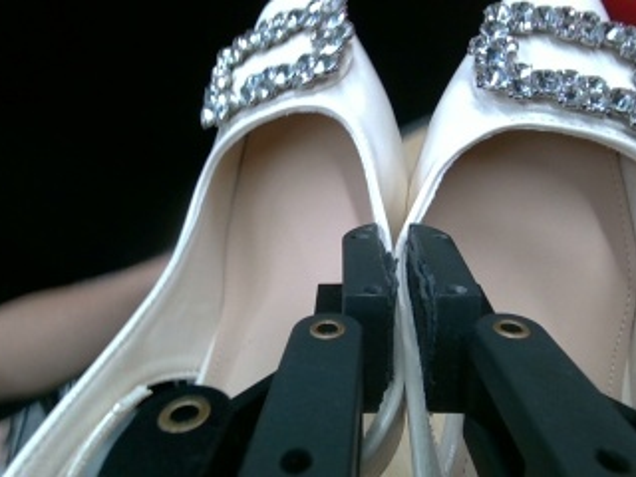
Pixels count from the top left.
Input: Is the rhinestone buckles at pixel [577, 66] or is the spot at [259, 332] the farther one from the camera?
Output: spot at [259, 332]
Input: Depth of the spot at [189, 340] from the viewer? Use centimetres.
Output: 17.8
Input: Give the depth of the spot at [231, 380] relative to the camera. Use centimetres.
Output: 18.1
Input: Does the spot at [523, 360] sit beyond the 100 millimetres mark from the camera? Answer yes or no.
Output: no
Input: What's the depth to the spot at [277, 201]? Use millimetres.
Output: 179
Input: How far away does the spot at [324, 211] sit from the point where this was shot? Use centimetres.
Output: 17.2
